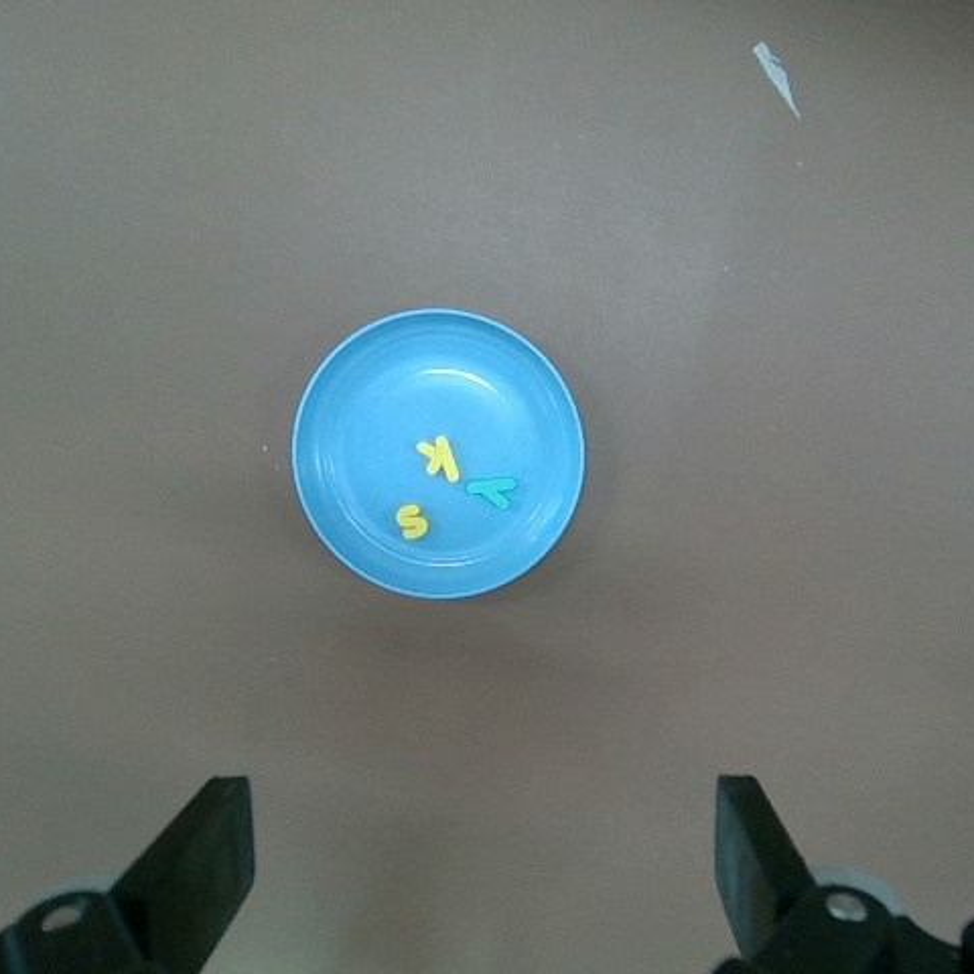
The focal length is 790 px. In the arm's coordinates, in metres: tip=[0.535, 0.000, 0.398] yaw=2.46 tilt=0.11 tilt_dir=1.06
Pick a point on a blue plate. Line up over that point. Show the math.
Blue plate: at (423, 376)
Going straight down, the gripper lands at: (510, 472)
Offset right in the picture ≈ -0.058 m
Offset up in the picture ≈ 0.069 m
Picture right, in the arm's axes = (cos(yaw), sin(yaw)) = (cos(2.46), sin(2.46)) = (-0.777, 0.630)
Picture up, in the arm's axes = (-sin(yaw), cos(yaw)) = (-0.630, -0.777)
Move = offset right * picture right + offset up * picture up = -0.058 * (-0.777, 0.630) + 0.069 * (-0.630, -0.777) = (0.002, -0.090) m
Goal = tip + move = (0.535, 0.000) + (0.002, -0.090) = (0.537, -0.090) m
Length of the move = sqrt(0.002^2 + (-0.090)^2) = 0.090 m
Lined up to begin with (within 0.02 m)? 0.090 >= 0.02, so no
